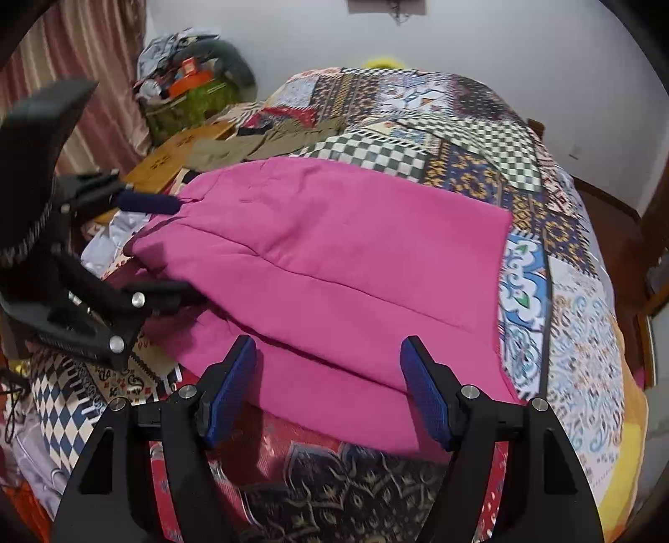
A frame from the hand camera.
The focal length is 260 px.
Looking at this photo, what's the depth of the spot at <503, 152>?
1: 343 millimetres
2: 157 millimetres
3: 72 millimetres
1
Looking at this photo, what's the depth of the pink pants located at <343, 259>?
1: 76 millimetres
2: 165 millimetres
3: 243 millimetres
4: 112 millimetres
2
Looking at this photo, what's the depth of the spot at <397, 142>?
1: 532 millimetres
2: 307 millimetres
2
Looking at this photo, what's the depth of the spot at <255, 156>?
1: 931 millimetres
2: 439 millimetres
3: 207 millimetres
2
Looking at this photo, what's the depth of the spot at <389, 105>?
1: 156 millimetres
2: 289 millimetres
3: 535 millimetres
4: 84 millimetres
3
